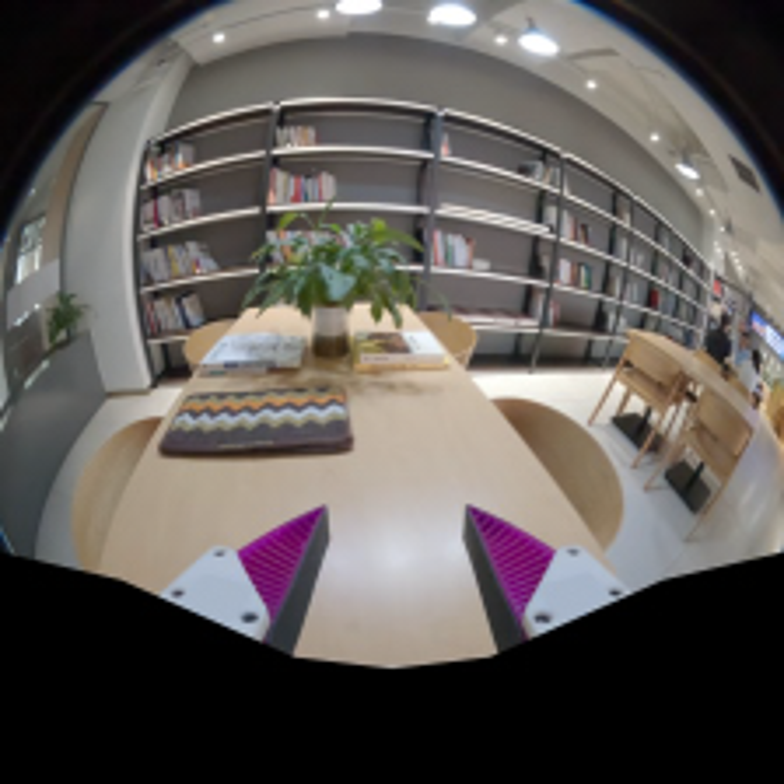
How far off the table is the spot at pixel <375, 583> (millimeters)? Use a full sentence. Relative to the table, the height of the spot at pixel <375, 583> is 0mm.
